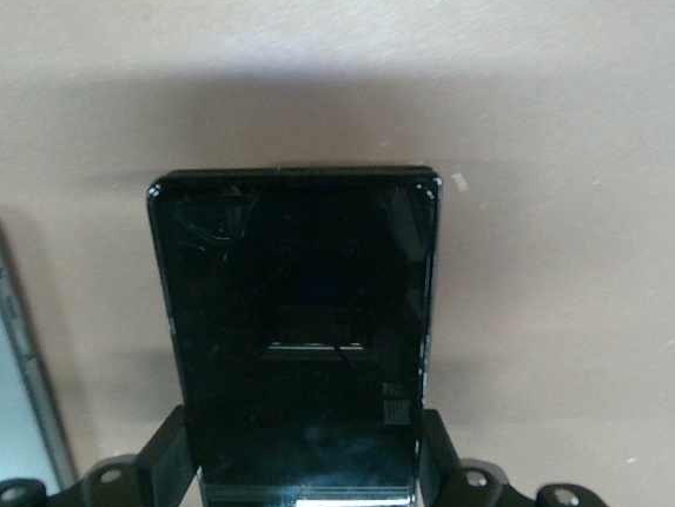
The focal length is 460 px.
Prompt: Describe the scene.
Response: A glossy black device that looks like a phone sits between two black gripper fingers on a plain beige surface. Part of another flat device with a pale face and a grey edge shows at the left. Soft shadows fall across the surface.

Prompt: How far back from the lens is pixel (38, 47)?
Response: 0.123 metres.

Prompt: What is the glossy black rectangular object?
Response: It looks like a phone.

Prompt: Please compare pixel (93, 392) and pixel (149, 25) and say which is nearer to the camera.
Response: Pixel (149, 25).

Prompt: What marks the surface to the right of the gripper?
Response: A few small pale specks are scattered over the beige surface.

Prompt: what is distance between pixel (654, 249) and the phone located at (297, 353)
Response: 0.116 metres.

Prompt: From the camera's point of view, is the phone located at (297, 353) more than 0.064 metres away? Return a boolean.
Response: True

